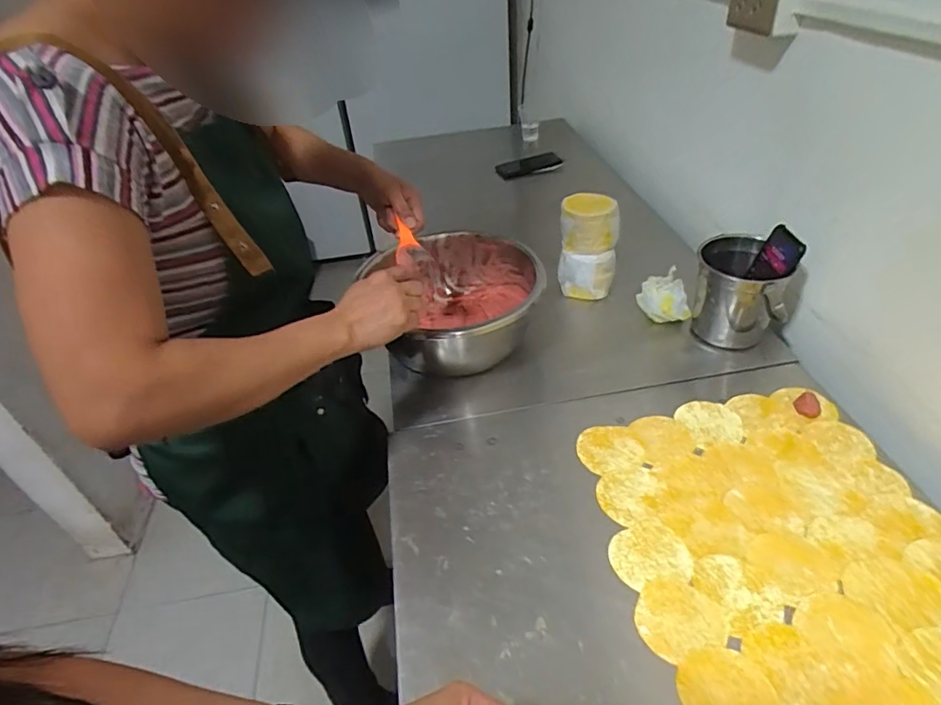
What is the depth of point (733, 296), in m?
0.779
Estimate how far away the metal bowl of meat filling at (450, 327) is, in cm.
88.9
